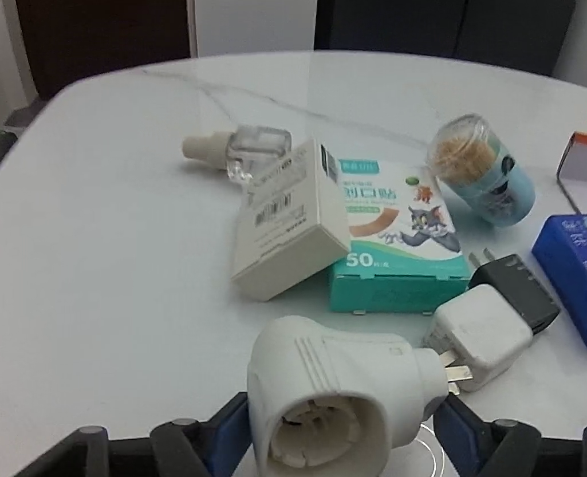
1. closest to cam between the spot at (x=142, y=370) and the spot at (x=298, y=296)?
The spot at (x=142, y=370)
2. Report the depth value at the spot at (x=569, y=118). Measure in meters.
Roughly 0.415 m
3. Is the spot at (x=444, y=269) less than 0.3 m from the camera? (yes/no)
Yes
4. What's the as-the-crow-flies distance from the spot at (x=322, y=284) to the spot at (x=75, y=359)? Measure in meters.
Roughly 0.137 m
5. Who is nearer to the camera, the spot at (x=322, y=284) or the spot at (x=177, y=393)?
The spot at (x=177, y=393)
